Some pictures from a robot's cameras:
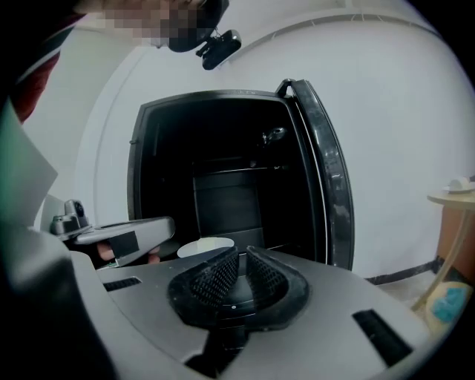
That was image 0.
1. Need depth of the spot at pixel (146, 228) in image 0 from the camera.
0.090 metres
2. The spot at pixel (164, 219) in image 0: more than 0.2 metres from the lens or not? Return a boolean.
false
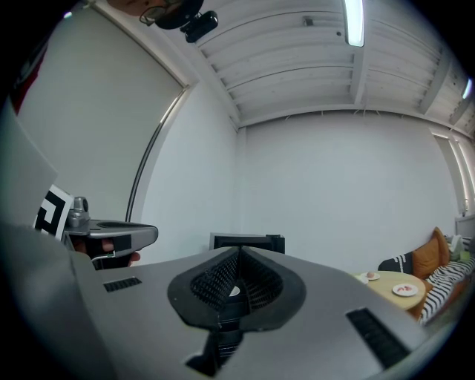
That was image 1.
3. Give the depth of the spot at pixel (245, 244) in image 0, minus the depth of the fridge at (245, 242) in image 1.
-0.159 metres
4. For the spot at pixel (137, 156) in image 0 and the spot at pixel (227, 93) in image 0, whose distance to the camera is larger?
the spot at pixel (227, 93) in image 0
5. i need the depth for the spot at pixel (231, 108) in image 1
1.568 metres
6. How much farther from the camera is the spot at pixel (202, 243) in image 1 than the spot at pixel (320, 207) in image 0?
0.785 metres
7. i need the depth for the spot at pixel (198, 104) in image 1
1.009 metres
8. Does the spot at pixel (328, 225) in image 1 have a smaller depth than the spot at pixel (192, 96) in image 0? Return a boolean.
false
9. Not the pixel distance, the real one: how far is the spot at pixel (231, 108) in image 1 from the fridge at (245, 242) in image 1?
1.897 metres
